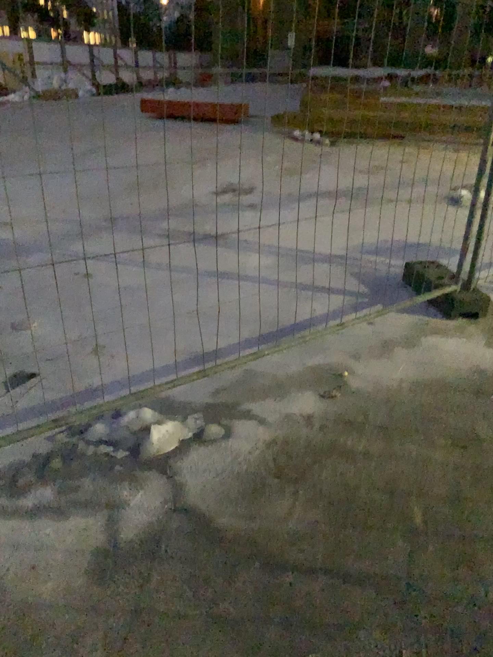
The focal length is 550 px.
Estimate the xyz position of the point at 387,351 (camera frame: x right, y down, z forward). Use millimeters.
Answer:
(724, 154, 2775)

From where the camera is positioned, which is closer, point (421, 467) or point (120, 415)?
point (421, 467)

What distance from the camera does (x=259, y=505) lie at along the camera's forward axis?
6.00ft

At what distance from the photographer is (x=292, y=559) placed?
5.38 feet

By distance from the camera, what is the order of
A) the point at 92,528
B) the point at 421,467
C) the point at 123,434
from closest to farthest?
the point at 92,528 < the point at 421,467 < the point at 123,434

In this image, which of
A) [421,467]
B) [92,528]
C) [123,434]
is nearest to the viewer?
[92,528]

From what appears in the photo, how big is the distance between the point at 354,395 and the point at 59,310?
136 centimetres

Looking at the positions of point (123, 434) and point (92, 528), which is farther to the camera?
point (123, 434)

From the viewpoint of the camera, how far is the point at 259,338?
9.39ft

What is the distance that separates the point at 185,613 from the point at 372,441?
991 millimetres

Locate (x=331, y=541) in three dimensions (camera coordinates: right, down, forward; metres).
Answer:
(0.27, 0.69, 1.70)

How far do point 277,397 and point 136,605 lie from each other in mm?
1101

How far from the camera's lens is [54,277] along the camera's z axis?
2.46 m

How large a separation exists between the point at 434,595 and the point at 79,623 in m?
0.98

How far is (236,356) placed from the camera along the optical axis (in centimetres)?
272

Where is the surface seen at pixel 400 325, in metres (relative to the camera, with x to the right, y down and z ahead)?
(0.86, 0.03, 3.02)

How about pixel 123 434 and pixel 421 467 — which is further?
pixel 123 434

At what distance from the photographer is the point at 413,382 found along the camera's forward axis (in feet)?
8.30

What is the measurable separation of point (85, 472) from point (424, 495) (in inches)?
47.0

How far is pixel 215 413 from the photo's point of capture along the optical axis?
2293mm

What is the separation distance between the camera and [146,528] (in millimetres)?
1736

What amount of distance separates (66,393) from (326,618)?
1.42 metres

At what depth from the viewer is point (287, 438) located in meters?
2.15
